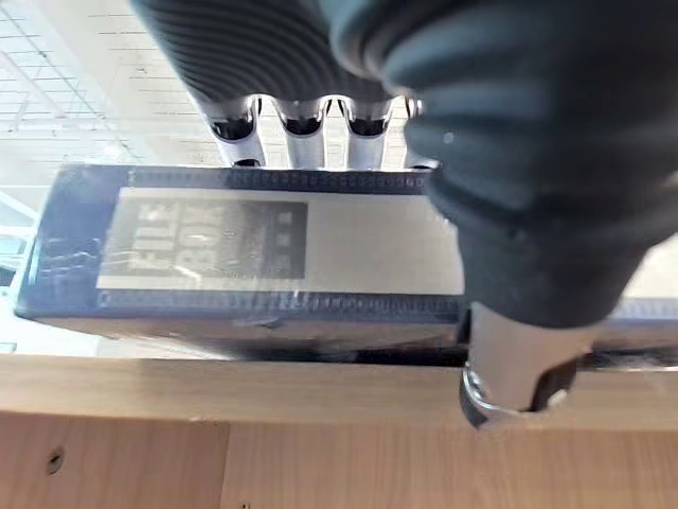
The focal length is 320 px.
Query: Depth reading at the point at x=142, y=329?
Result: roughly 102 millimetres
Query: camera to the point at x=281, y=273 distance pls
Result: roughly 94 millimetres
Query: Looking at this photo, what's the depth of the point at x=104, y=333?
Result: roughly 107 millimetres
